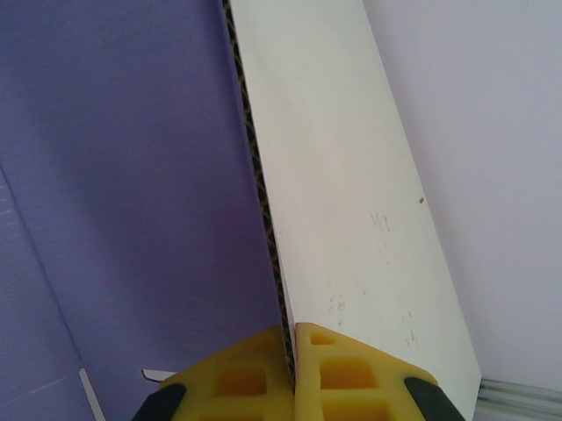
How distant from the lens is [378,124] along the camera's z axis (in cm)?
42.4

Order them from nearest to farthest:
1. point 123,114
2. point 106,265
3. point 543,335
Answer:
point 123,114
point 106,265
point 543,335

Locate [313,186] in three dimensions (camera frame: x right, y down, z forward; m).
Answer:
(0.028, -0.021, 0.311)

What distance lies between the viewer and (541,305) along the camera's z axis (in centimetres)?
45.6

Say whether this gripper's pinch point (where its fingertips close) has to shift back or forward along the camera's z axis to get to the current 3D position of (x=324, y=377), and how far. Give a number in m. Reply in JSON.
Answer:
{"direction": "back", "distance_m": 0.023}

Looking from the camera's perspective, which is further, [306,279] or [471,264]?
[471,264]

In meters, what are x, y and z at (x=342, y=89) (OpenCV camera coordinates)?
(0.064, -0.132, 0.372)

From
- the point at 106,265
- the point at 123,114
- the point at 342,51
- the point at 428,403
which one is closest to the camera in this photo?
the point at 428,403

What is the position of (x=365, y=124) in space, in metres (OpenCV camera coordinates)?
(0.097, -0.101, 0.401)

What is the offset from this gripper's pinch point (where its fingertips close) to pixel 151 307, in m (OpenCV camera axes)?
(-0.046, -0.002, 0.023)

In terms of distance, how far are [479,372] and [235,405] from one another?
0.667 m

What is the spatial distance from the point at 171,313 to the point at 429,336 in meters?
0.430

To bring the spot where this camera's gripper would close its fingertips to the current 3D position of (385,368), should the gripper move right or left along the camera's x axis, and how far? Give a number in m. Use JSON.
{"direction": "right", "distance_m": 0.019}

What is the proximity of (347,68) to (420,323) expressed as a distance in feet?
1.066

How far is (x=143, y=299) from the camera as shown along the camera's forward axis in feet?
0.385

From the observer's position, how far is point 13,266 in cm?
13.8

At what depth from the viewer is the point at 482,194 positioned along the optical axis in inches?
17.59

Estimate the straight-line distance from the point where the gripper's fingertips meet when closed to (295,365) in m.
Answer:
0.026

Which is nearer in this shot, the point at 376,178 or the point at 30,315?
the point at 30,315

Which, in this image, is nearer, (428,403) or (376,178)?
(428,403)

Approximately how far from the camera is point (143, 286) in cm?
11.5

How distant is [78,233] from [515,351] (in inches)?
23.86

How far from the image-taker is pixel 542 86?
366 mm

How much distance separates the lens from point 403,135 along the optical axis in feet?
1.562

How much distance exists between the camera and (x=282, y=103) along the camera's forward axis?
29.4 cm

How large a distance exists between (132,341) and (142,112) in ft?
0.276

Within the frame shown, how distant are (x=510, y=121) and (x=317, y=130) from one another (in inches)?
9.62
